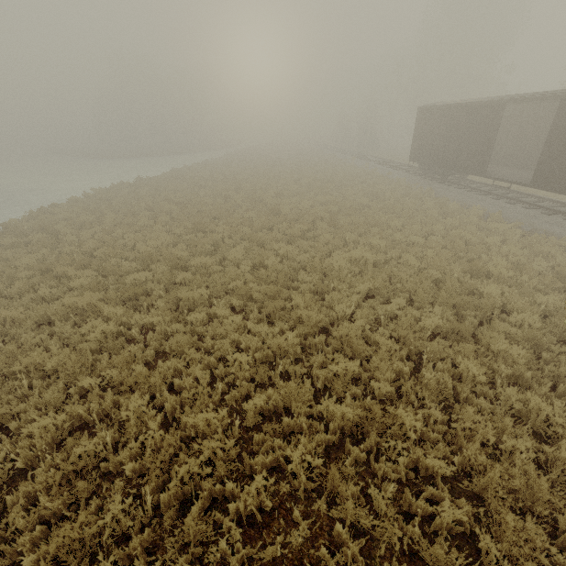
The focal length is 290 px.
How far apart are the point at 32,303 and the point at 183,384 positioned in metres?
6.57

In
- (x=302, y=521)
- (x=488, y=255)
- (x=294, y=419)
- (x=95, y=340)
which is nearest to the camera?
(x=302, y=521)

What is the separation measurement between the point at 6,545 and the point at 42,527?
35cm

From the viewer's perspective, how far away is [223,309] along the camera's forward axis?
812 cm

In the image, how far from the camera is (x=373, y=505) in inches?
166

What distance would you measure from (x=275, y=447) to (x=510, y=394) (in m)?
4.41

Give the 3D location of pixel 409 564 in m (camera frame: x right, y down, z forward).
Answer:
(1.56, 3.48, 3.66)

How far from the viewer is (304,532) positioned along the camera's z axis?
3.95 m

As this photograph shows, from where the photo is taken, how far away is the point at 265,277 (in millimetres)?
9393

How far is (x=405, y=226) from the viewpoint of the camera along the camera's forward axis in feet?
45.8

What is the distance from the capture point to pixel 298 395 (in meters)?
5.48

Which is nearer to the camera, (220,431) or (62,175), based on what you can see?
(220,431)

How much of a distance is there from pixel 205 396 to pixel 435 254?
9332mm

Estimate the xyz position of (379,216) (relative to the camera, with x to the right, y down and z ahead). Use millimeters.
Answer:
(5101, -3557, 15596)

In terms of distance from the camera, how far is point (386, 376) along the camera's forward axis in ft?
19.1

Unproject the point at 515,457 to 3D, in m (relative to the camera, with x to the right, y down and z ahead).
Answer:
(3.52, 2.64, 4.49)

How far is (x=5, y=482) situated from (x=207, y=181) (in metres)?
25.4

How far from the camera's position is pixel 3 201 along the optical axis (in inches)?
888

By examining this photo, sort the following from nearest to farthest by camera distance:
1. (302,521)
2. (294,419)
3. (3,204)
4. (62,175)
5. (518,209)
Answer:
(302,521)
(294,419)
(518,209)
(3,204)
(62,175)

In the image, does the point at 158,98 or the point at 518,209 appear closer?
the point at 518,209

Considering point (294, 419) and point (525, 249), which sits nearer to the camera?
point (294, 419)
